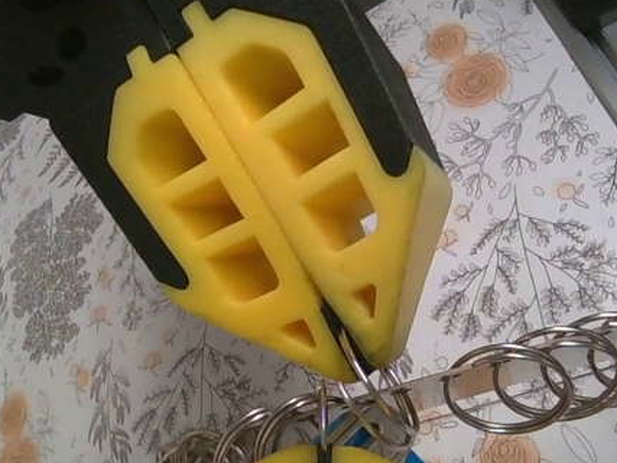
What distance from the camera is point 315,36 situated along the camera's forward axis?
83 mm

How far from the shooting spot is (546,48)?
337 millimetres

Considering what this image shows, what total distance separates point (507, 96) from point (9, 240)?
0.42 metres

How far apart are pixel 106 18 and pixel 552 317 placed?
0.799 ft

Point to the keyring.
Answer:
(570,371)

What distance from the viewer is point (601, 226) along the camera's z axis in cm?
27.7

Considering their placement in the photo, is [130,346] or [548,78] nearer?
[548,78]

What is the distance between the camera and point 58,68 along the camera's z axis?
4.26 inches

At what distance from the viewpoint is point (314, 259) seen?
0.09 metres

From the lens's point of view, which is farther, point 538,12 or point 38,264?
point 38,264

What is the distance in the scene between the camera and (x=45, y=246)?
1.546 ft

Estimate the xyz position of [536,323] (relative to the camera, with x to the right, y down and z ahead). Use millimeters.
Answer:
(111, 45, 270)

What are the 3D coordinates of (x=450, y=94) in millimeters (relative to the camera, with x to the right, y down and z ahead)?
(88, -84, 354)

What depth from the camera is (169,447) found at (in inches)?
13.04

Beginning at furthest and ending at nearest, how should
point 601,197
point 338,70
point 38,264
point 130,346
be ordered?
1. point 38,264
2. point 130,346
3. point 601,197
4. point 338,70

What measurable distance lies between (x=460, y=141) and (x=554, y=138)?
0.05m

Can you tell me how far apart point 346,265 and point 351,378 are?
0.02 meters

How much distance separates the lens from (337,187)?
3.55 inches
